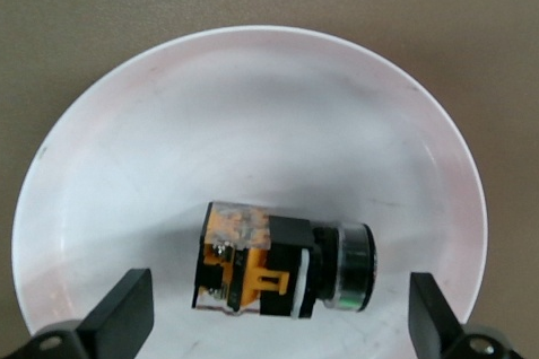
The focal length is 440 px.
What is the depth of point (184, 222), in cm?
18.5
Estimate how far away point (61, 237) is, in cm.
17.2
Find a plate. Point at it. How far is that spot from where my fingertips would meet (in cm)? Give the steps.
Where the fingertips would meet: at (284, 282), depth ~ 16.4 cm
Plate: at (294, 119), depth ~ 18.1 cm
Ahead = object depth - fingertip depth = 18.1 - 16.4 = 1.7 cm
Right of the fingertips ~ 0.3 cm
Down from the fingertips ~ -6.2 cm
Straight-line distance = sqrt(ahead**2 + right**2 + down**2) = sqrt(1.7**2 + 0.3**2 + (-6.2)**2) = 6.4 cm
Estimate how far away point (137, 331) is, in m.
0.137
